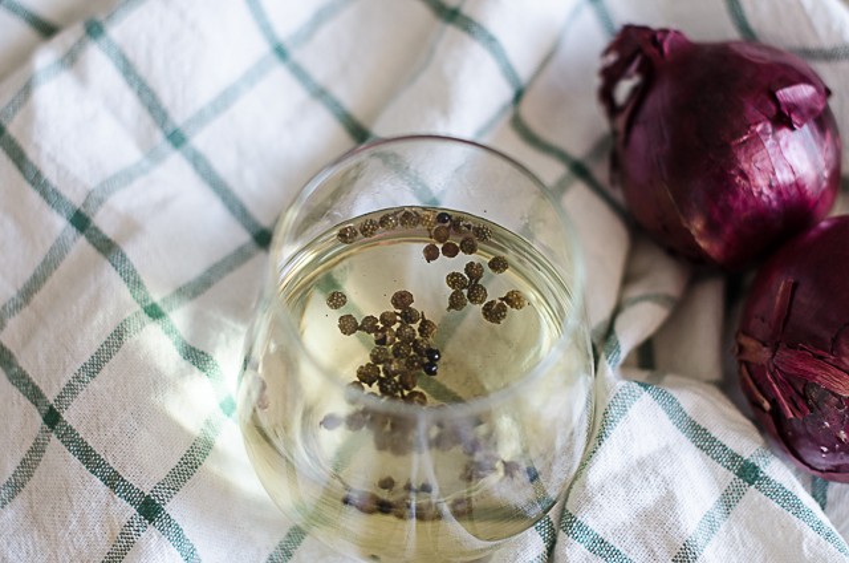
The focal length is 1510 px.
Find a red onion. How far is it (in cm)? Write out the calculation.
Pixel: (719, 142)
Edge pixels: (608, 47), (812, 222)
Apparent span = √((812 − 608)² + (222 − 47)²) = 269 px
Real span ≈ 8.0 cm
Distance = focal length × real span ÷ apparent span = 1510 × 8.0 ÷ 269 = 44.9 cm
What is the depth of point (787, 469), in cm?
43.3
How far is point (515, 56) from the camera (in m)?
0.485
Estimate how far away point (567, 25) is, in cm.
49.7
